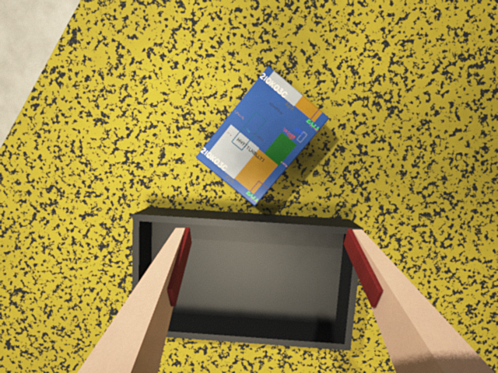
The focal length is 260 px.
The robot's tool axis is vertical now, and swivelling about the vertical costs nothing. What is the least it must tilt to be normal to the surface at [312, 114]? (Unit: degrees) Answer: approx. 0°
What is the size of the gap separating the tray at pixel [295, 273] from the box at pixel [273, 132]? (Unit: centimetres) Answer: approx. 1.1 centimeters
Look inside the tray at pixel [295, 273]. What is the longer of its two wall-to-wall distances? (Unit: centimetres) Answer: approx. 17.8 centimeters
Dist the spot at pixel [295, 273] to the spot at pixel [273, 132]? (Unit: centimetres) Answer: approx. 13.1 centimeters
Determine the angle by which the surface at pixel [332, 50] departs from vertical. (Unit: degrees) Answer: approx. 90°
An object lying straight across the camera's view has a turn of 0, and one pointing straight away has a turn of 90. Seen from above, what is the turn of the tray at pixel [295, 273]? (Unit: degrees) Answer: approx. 3°
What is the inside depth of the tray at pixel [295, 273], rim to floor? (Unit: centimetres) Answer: approx. 2.7 centimeters
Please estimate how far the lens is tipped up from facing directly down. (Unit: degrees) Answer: approx. 6°
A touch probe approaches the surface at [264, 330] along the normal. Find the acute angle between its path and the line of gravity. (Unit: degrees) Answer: approx. 90°
